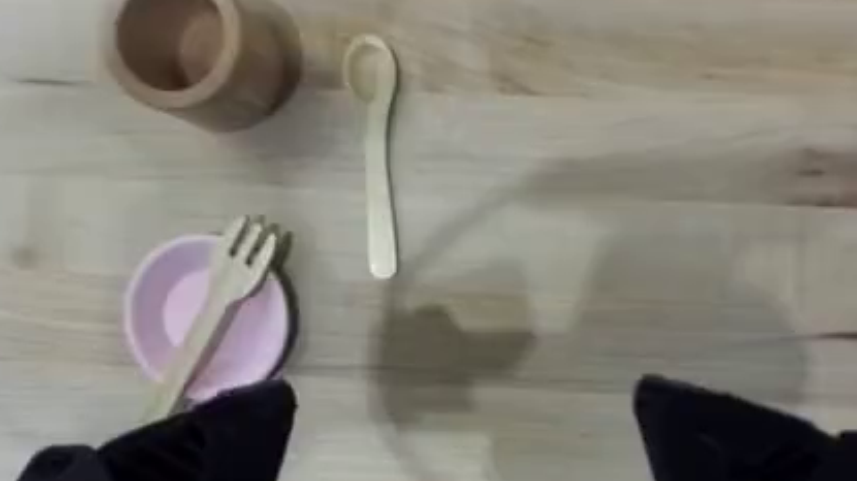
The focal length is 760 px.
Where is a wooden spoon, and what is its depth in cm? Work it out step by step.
Position in the image: (381, 147)
Edge pixels: (369, 36), (369, 273)
Apparent span = 273 − 36 = 237 px
Physical span ≈ 10.9 cm
Depth = focal length × physical span / apparent span = 760 × 10.9 / 237 = 35.0 cm
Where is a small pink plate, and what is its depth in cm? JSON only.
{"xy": [176, 310], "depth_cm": 36.5}
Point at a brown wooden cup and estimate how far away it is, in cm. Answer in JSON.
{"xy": [193, 44], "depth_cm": 34.4}
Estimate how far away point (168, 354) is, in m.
0.36
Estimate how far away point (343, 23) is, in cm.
35.0
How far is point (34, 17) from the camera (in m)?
0.36
